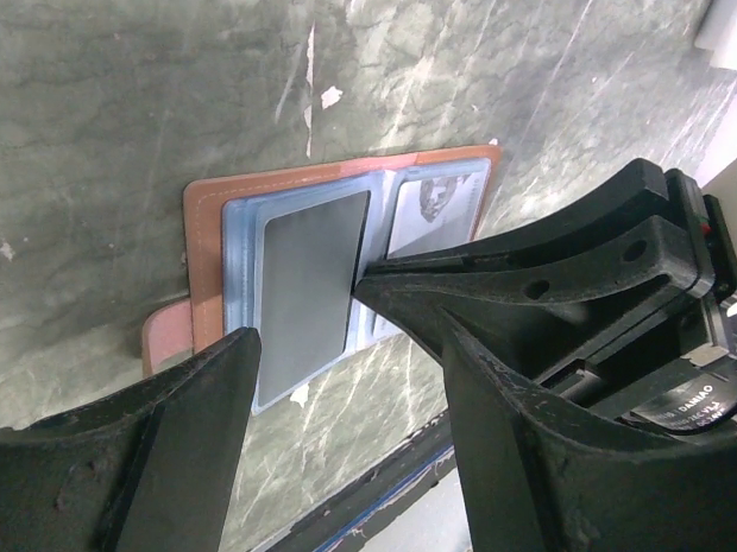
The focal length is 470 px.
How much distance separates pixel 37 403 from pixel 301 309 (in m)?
0.092

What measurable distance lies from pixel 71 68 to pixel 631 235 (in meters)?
0.158

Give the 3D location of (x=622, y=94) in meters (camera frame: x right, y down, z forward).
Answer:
(0.175, -0.126, 0.320)

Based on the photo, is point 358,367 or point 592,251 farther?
point 358,367

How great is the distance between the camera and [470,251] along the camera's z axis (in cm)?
19.0

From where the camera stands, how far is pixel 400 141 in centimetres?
19.4

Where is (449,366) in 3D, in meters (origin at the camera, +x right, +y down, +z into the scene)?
(0.024, 0.027, 0.140)

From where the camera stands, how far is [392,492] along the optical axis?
37.8 centimetres

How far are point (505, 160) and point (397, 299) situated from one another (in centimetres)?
11.5

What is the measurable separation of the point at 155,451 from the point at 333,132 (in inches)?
4.88

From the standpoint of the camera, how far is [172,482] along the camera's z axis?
0.086 meters

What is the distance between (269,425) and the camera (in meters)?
0.227

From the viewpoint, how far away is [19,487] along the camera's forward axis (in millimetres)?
51

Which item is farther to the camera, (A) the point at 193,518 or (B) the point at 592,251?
(B) the point at 592,251

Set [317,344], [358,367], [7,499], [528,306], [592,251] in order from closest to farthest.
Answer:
[7,499] < [592,251] < [528,306] < [317,344] < [358,367]

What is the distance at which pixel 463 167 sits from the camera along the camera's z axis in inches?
8.70

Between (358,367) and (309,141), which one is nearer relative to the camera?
(309,141)

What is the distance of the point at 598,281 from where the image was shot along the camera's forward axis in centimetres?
14.2

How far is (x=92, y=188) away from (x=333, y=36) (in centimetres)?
8.7

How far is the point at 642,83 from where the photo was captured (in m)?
0.335

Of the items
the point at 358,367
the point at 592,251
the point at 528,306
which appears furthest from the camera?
the point at 358,367

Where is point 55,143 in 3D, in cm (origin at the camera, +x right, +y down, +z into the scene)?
(-7.6, -3.2, 11.3)

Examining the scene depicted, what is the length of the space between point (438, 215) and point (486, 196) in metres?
0.054
